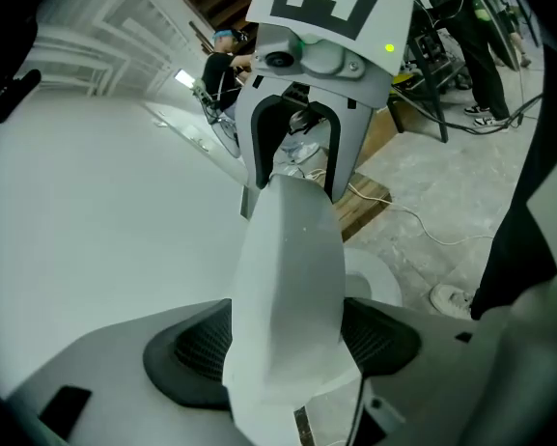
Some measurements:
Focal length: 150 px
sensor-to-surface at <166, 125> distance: 1.50 meters
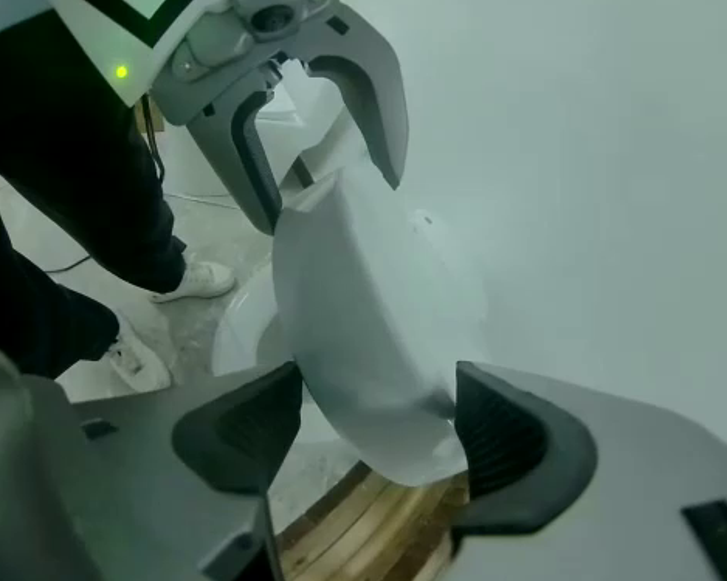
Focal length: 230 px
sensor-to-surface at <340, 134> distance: 0.83 meters
